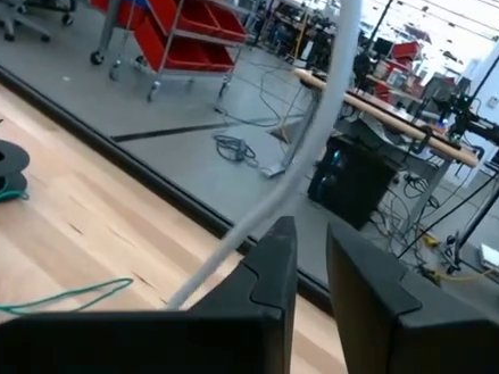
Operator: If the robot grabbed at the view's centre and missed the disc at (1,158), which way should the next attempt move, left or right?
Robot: left
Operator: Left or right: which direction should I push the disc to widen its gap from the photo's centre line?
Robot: left
